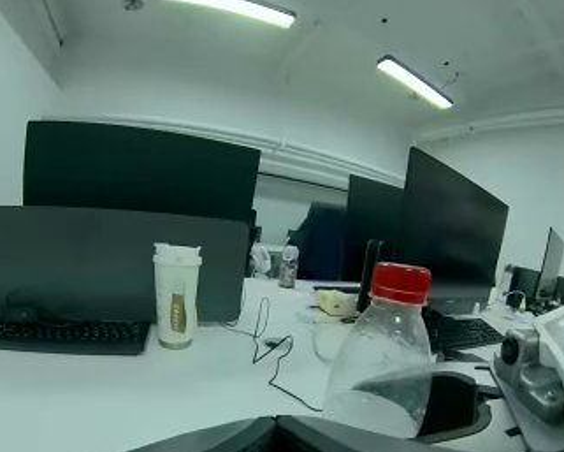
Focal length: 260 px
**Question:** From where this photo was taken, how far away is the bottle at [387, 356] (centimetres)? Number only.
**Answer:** 12.5

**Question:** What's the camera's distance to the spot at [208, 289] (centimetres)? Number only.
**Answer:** 56.4

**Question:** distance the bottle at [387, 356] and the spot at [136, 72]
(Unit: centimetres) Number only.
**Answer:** 376.6

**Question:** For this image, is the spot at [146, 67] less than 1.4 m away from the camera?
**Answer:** No.

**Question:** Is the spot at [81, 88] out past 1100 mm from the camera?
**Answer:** Yes.

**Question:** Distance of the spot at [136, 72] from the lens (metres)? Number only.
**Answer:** 2.840

